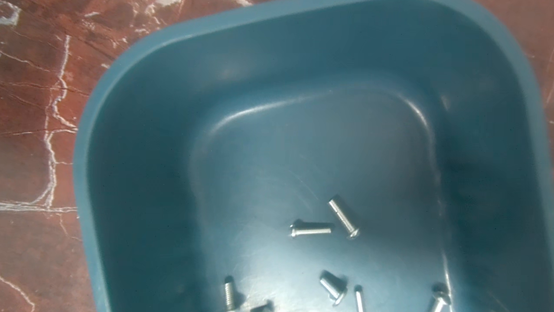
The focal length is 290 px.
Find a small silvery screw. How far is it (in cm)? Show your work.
Position in the image: (350, 227)
Opposite edges: (333, 198), (355, 237)
Apparent size = √((355 - 333)² + (237 - 198)²) = 45 px
Physical size ≈ 2.4 cm
Depth = focal length · physical size / apparent size = 290 · 2.4 / 45 = 15.5 cm
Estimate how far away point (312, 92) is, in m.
0.16
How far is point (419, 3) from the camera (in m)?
0.10
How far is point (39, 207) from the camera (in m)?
0.17
